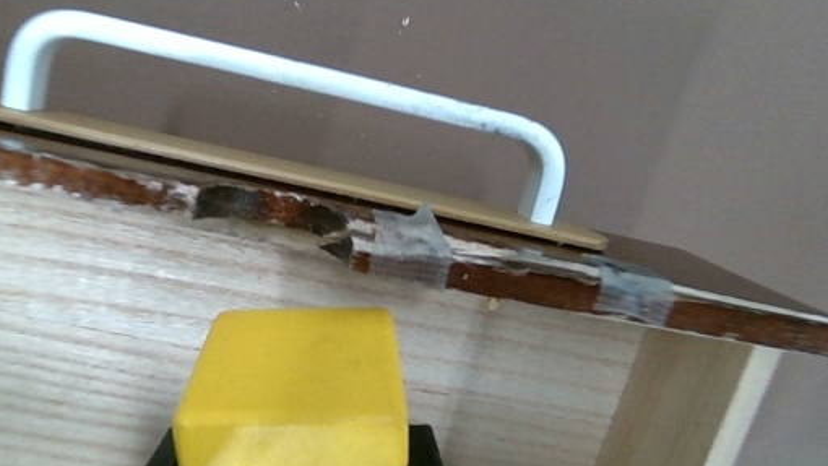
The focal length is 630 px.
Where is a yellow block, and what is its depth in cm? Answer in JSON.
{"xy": [291, 422], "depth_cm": 12.7}
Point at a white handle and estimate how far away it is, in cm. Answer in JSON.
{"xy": [28, 65], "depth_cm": 17.0}
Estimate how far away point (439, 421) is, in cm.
23.8
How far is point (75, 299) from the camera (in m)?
0.21
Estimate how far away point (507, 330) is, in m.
0.23
